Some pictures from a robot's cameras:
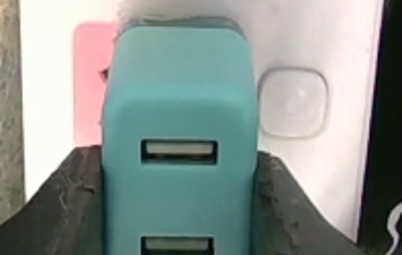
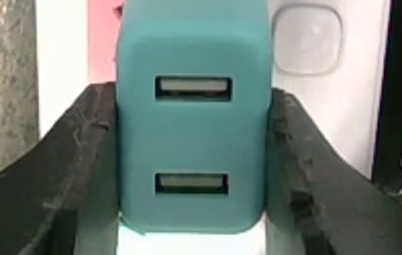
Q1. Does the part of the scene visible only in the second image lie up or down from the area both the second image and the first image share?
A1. down

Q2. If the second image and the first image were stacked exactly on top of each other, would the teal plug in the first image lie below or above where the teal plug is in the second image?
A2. below

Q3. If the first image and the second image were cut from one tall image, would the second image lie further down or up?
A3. down

